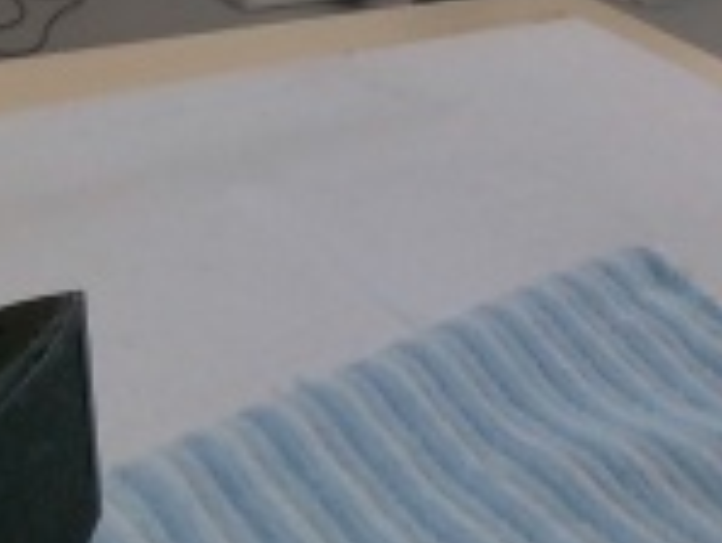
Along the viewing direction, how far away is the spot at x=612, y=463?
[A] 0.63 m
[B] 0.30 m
[B]
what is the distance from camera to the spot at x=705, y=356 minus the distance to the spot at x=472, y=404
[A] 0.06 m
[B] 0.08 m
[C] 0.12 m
[A]
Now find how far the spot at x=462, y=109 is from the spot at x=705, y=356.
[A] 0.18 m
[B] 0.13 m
[A]
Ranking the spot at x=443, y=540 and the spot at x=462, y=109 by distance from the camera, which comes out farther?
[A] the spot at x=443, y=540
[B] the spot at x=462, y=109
[B]
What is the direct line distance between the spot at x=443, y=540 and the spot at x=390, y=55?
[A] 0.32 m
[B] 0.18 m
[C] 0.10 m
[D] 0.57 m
[A]
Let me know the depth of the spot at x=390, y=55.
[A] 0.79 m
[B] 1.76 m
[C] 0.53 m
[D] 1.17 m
[C]
